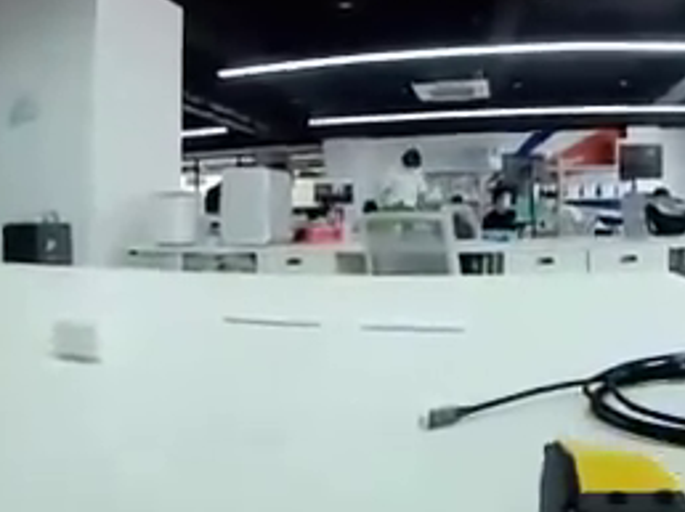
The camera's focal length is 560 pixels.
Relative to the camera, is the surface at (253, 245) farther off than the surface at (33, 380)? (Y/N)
Y
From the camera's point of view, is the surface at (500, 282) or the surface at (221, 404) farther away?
the surface at (500, 282)
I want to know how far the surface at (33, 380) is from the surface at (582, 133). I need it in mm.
approx. 6412 mm
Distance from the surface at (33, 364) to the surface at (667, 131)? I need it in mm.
approx. 6984 mm
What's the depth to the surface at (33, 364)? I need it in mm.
approx. 433 mm
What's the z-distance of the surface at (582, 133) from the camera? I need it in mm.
approx. 5869 mm
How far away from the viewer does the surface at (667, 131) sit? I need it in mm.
approx. 5797 mm
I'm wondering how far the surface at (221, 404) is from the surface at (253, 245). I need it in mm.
approx. 2545 mm
